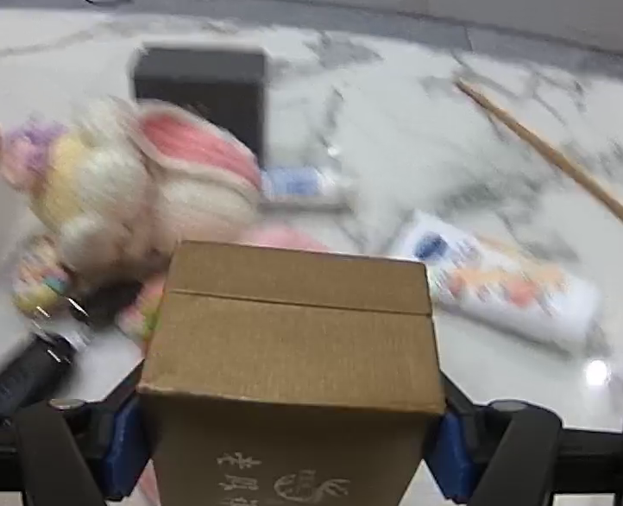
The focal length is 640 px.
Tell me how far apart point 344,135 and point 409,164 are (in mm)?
48

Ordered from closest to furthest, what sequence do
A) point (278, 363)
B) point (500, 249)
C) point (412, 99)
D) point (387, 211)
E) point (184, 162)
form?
point (278, 363) → point (184, 162) → point (500, 249) → point (387, 211) → point (412, 99)

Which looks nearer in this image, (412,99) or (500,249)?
(500,249)

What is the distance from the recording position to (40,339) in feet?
0.927

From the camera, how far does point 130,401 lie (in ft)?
0.355

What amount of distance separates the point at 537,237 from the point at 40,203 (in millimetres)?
276

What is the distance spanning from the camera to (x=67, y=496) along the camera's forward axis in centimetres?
6.9

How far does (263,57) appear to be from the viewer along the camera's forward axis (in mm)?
341

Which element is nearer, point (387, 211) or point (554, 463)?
point (554, 463)

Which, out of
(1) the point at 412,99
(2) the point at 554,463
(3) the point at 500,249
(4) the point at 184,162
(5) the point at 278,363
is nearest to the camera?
(2) the point at 554,463

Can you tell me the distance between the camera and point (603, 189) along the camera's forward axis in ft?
1.288

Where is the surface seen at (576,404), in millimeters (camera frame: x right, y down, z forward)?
(130, 75, 294)

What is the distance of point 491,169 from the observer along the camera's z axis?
1.328 ft

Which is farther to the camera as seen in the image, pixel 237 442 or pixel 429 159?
pixel 429 159

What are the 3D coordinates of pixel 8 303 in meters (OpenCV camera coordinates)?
(-0.157, 0.028, 0.310)

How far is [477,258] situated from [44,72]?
341 mm

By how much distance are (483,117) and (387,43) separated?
0.112 m

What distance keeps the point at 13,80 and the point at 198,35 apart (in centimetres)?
15.1

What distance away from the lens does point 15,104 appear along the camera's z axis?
421 millimetres

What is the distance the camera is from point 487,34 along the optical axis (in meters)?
1.327

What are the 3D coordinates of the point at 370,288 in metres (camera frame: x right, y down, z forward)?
(0.011, 0.007, 0.125)

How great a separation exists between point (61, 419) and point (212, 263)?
4.6cm

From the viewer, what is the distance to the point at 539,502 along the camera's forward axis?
71 millimetres
